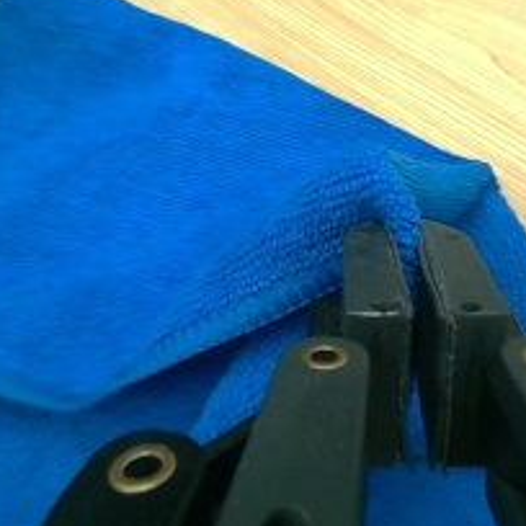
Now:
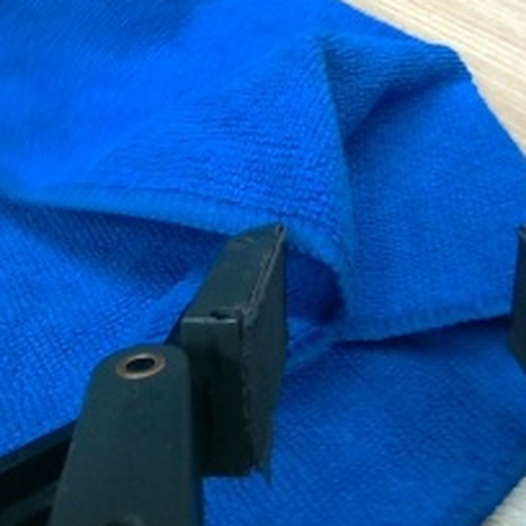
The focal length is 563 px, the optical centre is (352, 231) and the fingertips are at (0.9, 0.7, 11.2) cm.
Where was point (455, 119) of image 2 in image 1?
[485, 233]
